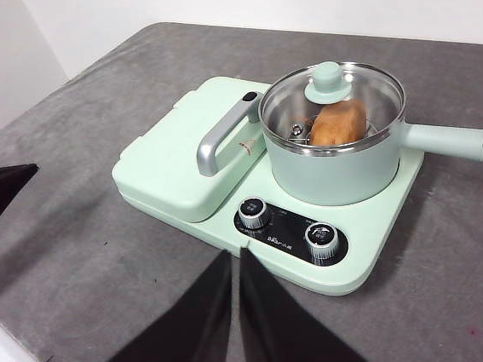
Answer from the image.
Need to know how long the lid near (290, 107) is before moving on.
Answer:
About 154mm.
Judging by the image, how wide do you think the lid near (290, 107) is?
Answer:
About 101mm.
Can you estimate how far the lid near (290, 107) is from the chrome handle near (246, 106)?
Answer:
About 58mm.
